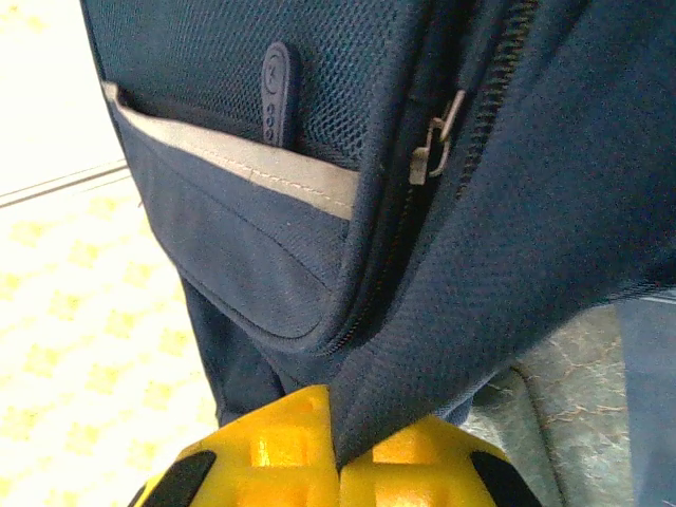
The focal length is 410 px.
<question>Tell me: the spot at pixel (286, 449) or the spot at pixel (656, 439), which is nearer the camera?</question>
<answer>The spot at pixel (286, 449)</answer>
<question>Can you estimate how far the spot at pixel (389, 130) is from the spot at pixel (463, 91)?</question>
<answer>1.3 cm</answer>
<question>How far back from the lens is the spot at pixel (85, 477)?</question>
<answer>65.0 cm</answer>
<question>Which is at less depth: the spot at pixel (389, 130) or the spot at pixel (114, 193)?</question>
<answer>The spot at pixel (389, 130)</answer>
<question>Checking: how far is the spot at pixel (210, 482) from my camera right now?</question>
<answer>5.6 cm</answer>
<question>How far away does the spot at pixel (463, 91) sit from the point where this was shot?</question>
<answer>6.6 cm</answer>
